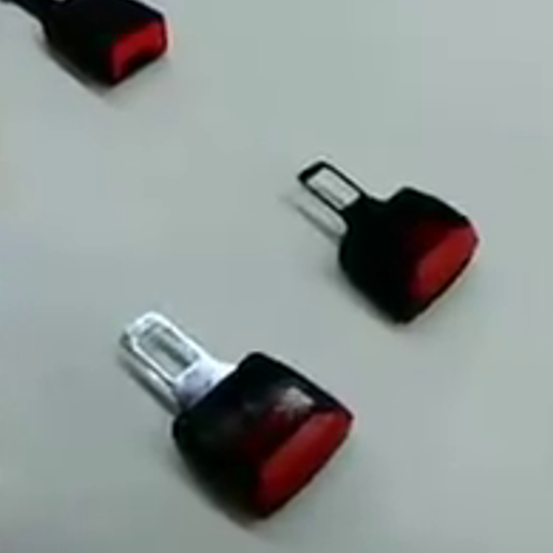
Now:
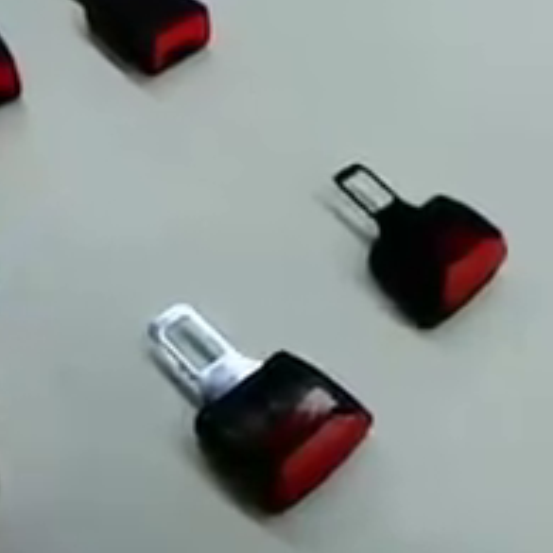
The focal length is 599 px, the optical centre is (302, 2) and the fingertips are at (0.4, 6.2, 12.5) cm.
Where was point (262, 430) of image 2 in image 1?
[238, 433]
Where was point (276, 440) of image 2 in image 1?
[254, 442]
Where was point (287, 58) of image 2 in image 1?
[246, 61]
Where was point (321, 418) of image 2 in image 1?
[300, 418]
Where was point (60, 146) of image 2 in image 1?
[25, 160]
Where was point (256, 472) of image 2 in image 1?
[237, 475]
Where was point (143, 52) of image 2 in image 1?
[101, 63]
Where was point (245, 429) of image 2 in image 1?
[221, 432]
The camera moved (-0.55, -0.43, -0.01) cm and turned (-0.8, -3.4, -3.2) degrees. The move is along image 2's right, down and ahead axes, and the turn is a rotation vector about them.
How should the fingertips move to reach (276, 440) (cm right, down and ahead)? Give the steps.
In image 1: (254, 442)
Lens distortion: too large to triangulate
Depth ~ 15.5 cm
Right of the camera ~ -0.8 cm
Down from the camera ~ 14.2 cm
Offset = (right, down, depth) - fingertips = (-0.8, 14.2, 15.5) - (0.4, 6.2, 12.5) = (-1.2, 8.0, 3.0) cm
If I closed now, would that point be between the fingertips? no
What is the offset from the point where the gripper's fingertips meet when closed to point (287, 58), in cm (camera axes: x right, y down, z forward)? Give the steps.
In image 1: (246, 61)
Lens distortion: small
Without the rotation = (246, 61) rotated by (0.8, 3.4, 3.2) degrees = (279, 50)
Parallax in x = 279 - 287 = -8 px, too small to triangulate
Depth ~ 37.3 cm
Right of the camera = (x - centre x) * depth / focal length = (287 - 302) * 37.3 / 599 = -0.9 cm
Down from the camera = (y - centre y) * depth / focal length = (58 - 2) * 37.3 / 599 = 3.5 cm
Offset = (right, down, depth) - fingertips = (-0.9, 3.5, 37.3) - (0.4, 6.2, 12.5) = (-1.3, -2.7, 24.8) cm
If I closed now, would that point be between the fingertips? no
